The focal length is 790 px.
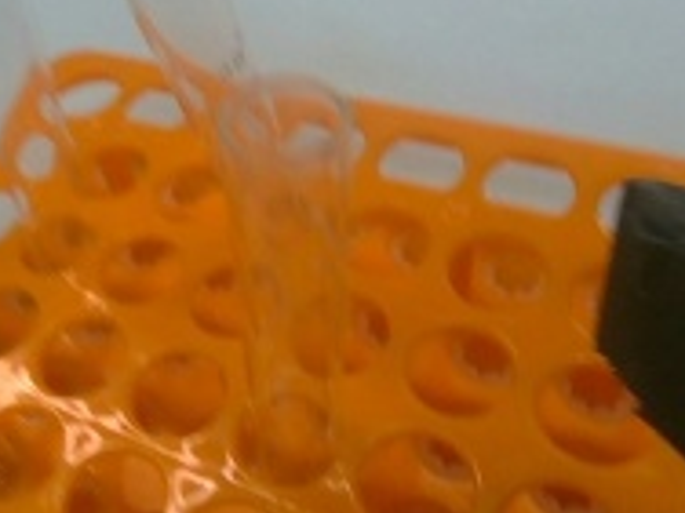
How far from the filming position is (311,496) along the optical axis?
12.9cm

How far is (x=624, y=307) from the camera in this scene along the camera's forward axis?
9.6 centimetres

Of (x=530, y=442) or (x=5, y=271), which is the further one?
(x=5, y=271)

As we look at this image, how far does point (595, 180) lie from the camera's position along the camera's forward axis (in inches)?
6.63

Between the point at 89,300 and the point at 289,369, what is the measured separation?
4.6 cm

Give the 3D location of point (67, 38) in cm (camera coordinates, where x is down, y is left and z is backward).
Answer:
(-8.6, 10.8, -29.6)

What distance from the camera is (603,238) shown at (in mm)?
159

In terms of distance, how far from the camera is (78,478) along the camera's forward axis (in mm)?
135

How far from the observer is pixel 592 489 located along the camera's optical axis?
12.7 centimetres

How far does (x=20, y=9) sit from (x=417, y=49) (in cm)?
16.7

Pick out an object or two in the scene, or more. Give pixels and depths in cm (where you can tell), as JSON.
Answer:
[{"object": "orange rack", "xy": [555, 187], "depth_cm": 18.0}, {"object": "clear tube", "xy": [289, 249]}]

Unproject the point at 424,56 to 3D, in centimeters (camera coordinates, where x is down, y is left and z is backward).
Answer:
(-6.7, -2.6, -26.8)

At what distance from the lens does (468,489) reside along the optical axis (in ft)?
0.422

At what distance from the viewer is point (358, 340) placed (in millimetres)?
149

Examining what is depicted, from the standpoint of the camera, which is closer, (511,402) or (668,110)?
(511,402)

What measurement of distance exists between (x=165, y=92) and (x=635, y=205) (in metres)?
0.135

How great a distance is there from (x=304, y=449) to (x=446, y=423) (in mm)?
24

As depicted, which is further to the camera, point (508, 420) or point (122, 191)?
point (122, 191)
